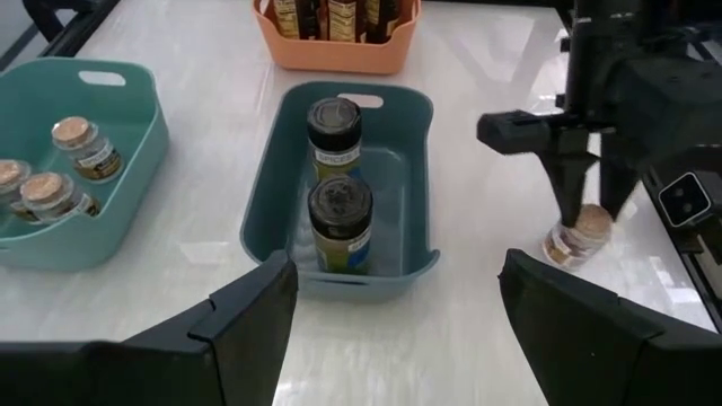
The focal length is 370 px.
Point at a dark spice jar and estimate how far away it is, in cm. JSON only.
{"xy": [340, 197], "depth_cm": 24.6}
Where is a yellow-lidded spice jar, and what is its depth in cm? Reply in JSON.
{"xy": [88, 148], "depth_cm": 33.8}
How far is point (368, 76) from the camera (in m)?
0.491
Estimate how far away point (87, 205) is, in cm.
32.1
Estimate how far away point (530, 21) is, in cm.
58.9
